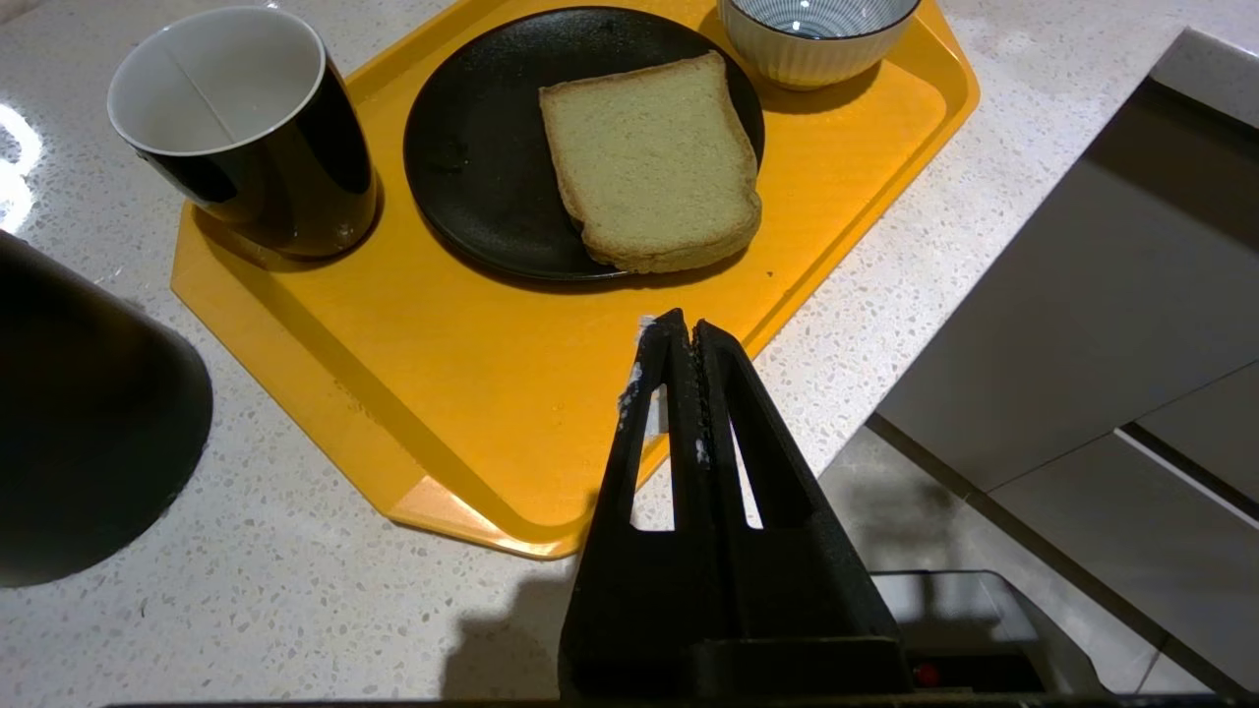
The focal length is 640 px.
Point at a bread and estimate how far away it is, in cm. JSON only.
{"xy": [649, 162], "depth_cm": 34.7}
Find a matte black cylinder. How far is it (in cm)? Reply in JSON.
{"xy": [80, 413], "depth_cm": 25.1}
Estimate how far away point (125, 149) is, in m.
0.393
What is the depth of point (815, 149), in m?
0.384
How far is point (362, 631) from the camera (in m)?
0.275
